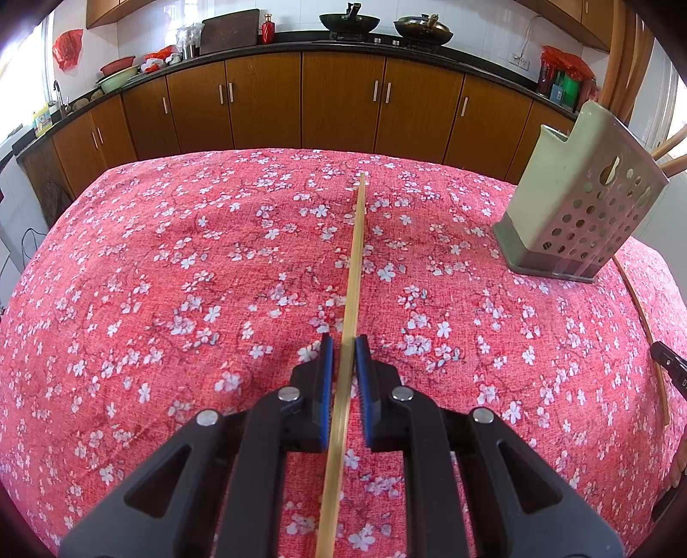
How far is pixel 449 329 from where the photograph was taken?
0.14 metres

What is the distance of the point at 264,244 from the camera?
171mm

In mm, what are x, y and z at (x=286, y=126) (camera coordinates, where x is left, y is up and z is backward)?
(283, 787, -1166)

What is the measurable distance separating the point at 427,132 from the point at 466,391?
4.457 ft

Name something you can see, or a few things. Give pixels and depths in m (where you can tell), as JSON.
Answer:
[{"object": "red floral tablecloth", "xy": [171, 257], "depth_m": 0.158}, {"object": "grey perforated utensil holder", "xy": [576, 206]}, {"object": "pale bamboo chopstick", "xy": [356, 257], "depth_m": 0.159}]

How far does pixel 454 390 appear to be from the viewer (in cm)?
11.7

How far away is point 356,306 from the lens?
138mm

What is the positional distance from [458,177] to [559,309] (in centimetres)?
17.6

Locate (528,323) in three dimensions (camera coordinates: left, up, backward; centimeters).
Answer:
(-12.5, -2.9, -14.4)

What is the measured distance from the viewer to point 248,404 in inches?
4.21

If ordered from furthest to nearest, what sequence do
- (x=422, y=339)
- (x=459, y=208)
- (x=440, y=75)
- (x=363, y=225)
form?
(x=440, y=75)
(x=459, y=208)
(x=363, y=225)
(x=422, y=339)

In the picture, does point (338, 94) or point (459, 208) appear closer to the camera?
point (459, 208)

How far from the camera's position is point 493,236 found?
199 millimetres

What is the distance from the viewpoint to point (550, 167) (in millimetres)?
125

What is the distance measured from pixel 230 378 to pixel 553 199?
0.22 meters

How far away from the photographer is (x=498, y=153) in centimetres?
115.8

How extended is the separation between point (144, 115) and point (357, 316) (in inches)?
70.48

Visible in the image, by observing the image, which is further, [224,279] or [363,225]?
[363,225]
